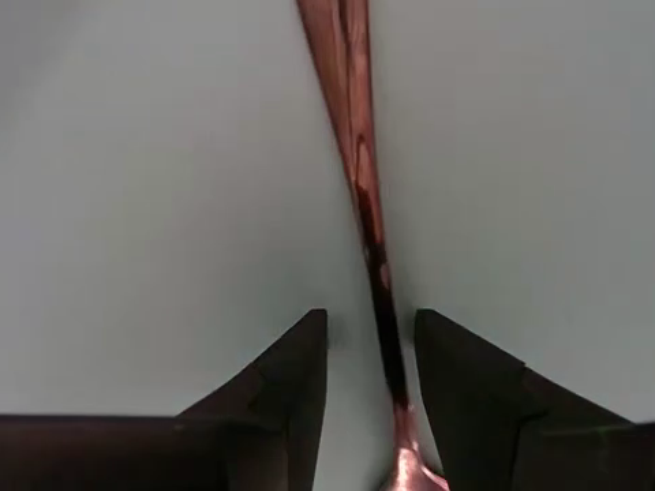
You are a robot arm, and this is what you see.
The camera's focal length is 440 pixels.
**Question:** What's the straight distance from the slim reddish-brown fork handle seen at (354, 150) over to pixel (42, 83)?
**Answer:** The distance from the slim reddish-brown fork handle seen at (354, 150) to pixel (42, 83) is 7.0 centimetres.

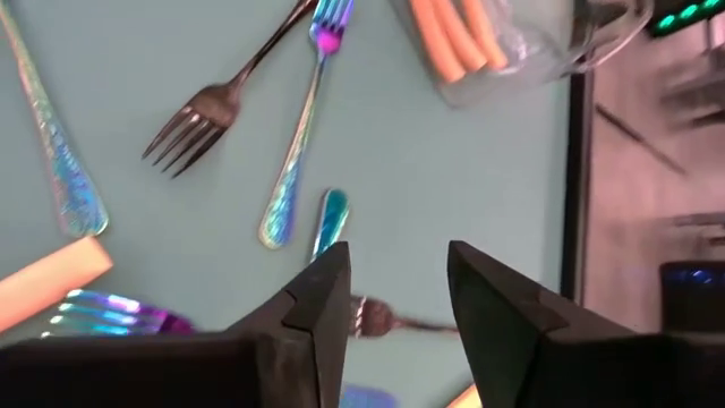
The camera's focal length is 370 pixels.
**Question:** What's the straight distance from the dark fork seen at (221, 96) over to the iridescent fork seen at (301, 135)?
**Answer:** The distance from the dark fork seen at (221, 96) to the iridescent fork seen at (301, 135) is 5.4 centimetres.

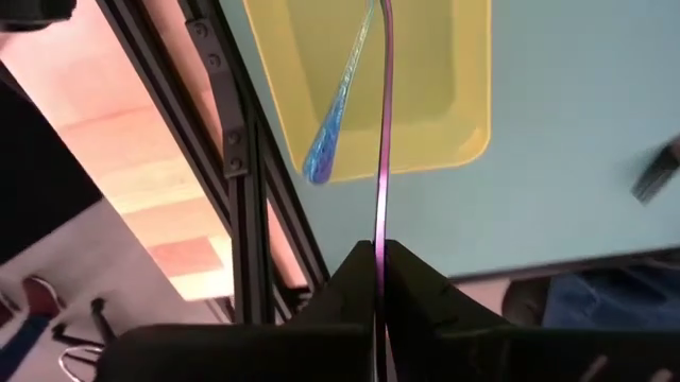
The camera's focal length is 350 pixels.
**Question:** What's the straight distance from the blue iridescent fork seen at (339, 111) over to pixel (346, 278)?
**Answer:** The distance from the blue iridescent fork seen at (339, 111) to pixel (346, 278) is 16.6 centimetres.

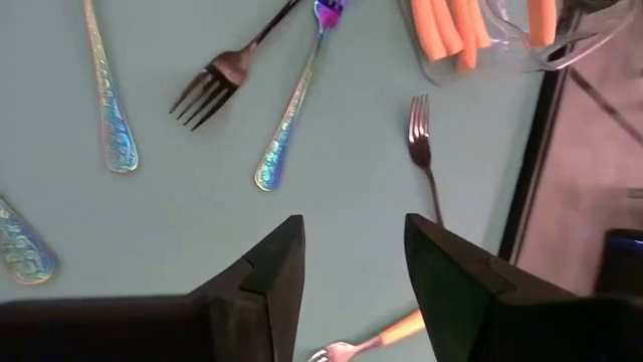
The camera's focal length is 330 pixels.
**Question:** What's the straight distance from pixel (493, 40) over to the dark fork seen at (422, 141)?
**Answer:** The distance from pixel (493, 40) to the dark fork seen at (422, 141) is 15.7 centimetres.

